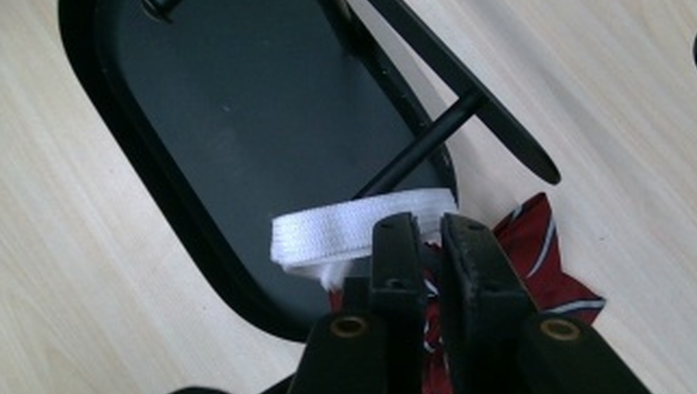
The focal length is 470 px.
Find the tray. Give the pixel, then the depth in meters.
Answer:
(202, 96), 0.306 meters

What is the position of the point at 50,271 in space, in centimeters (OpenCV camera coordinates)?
(-19.3, 4.9, 31.5)

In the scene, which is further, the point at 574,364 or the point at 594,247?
the point at 594,247

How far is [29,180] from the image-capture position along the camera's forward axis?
0.322 metres

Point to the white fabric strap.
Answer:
(356, 234)

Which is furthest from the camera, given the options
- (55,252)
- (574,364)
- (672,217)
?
(55,252)

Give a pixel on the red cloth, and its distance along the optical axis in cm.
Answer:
[540, 250], 24.2 cm

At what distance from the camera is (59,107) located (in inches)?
12.70

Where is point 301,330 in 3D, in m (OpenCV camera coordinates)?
(-0.028, 0.082, 0.286)

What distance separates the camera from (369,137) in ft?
0.943

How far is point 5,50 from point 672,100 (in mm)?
425

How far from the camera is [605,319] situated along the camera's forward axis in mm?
260

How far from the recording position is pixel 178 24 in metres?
0.311

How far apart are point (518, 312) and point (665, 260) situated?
0.801ft

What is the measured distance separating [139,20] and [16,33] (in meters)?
0.088

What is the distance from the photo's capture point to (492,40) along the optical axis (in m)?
0.283

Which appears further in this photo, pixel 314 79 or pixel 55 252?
pixel 55 252

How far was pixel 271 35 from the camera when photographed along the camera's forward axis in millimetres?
302

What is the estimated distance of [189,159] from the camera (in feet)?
0.997

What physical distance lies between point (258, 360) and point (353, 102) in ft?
0.554

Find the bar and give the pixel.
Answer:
(442, 59)
